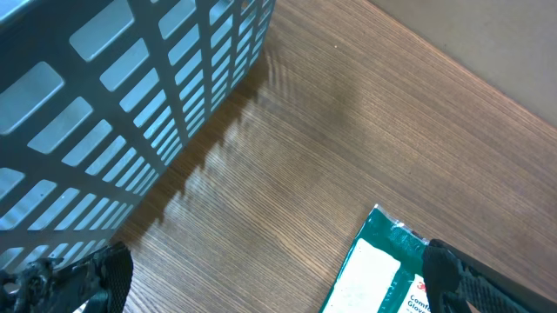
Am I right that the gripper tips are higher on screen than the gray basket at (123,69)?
No.
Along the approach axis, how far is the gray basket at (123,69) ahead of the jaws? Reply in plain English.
Depth-wise, along the approach, the gray basket at (123,69) lies in front of the fingers by 5.8 cm.
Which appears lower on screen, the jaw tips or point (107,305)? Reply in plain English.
In the picture, point (107,305) appears lower than the jaw tips.
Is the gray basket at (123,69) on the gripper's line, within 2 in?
no
